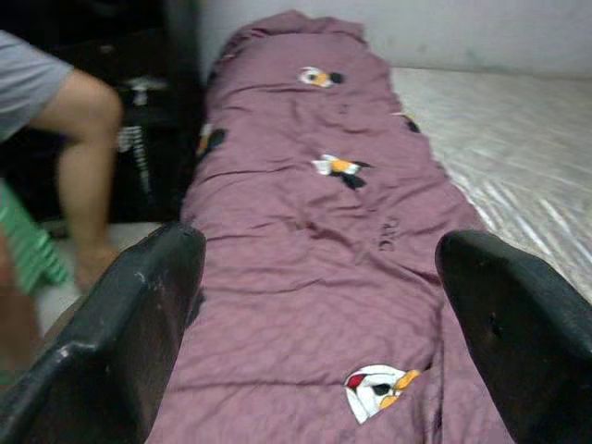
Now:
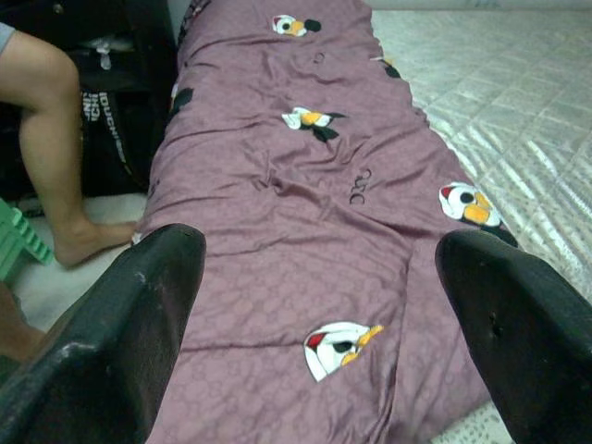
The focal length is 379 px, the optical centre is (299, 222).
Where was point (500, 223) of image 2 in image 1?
hidden
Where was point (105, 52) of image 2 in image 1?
[143, 89]
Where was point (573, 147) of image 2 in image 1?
[584, 208]
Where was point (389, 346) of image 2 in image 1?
[432, 391]
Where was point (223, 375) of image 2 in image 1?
[268, 410]
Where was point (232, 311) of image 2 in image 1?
[273, 348]
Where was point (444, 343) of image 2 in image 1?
[482, 391]
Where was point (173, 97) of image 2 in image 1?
[204, 136]
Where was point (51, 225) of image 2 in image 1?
[75, 248]
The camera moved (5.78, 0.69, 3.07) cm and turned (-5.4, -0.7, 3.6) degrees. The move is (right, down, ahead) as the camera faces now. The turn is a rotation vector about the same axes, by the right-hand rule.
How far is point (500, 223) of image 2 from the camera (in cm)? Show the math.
In image 1: hidden, so can't triangulate
Depth: about 53.2 cm
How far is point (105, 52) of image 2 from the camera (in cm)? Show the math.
In image 1: (143, 89)
Lens distortion: small
With the camera's turn undone = (143, 89) rotated by (5.4, 0.7, -3.6) degrees = (133, 59)
Disparity in x = 133 - 105 = 28 px
Pixels from centre = 133 - 299 = -166 px
Depth = (focal length * move right - pixels from centre * move ahead) / disparity = (379 * 5.78 - (-166) * 3.07) / 28 = (2190.62 - (-509.62)) / 28 = 2700.24 / 28 = 96.4 cm
